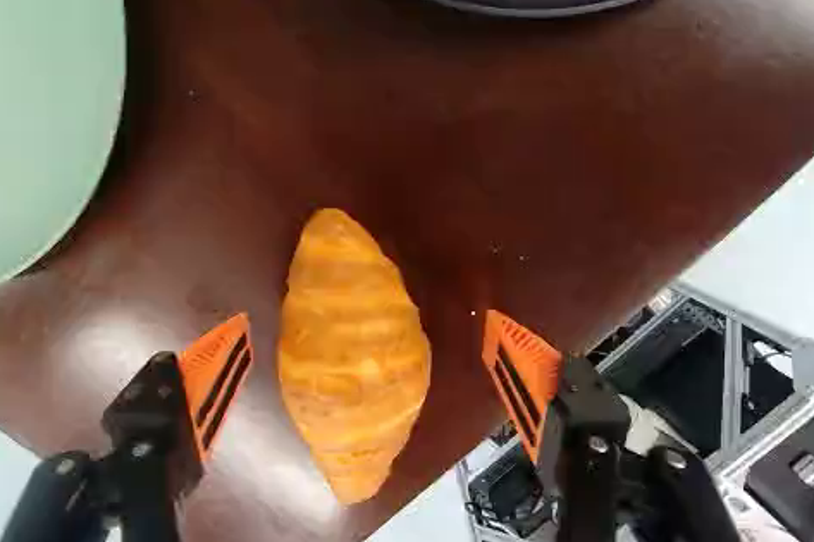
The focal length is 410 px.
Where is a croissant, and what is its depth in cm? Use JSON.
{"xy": [353, 343], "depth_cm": 16.5}
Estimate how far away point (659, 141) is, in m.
0.180
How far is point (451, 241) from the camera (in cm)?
19.6
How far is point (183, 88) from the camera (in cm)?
18.2
